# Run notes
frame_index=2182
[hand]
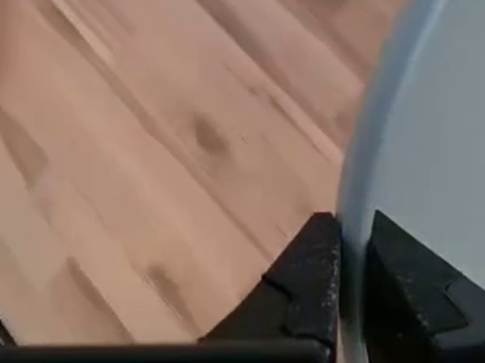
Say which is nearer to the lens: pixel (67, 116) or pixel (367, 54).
Pixel (367, 54)
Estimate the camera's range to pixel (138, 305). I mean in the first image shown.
~42.9 centimeters
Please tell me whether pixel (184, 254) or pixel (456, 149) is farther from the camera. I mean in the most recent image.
Pixel (184, 254)
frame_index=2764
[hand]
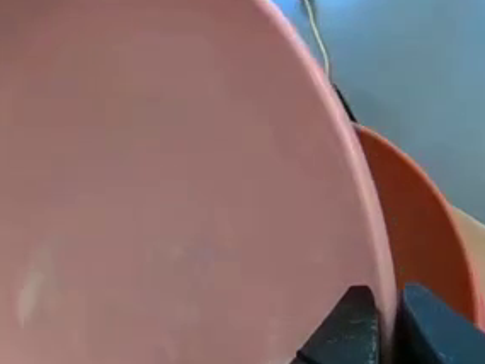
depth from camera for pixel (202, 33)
~13.3 centimeters
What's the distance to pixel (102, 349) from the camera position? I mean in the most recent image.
~17.1 centimeters
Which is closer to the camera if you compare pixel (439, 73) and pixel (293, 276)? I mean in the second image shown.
Pixel (293, 276)
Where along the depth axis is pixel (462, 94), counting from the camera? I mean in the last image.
~155.2 centimeters
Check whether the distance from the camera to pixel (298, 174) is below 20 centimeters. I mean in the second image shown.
Yes
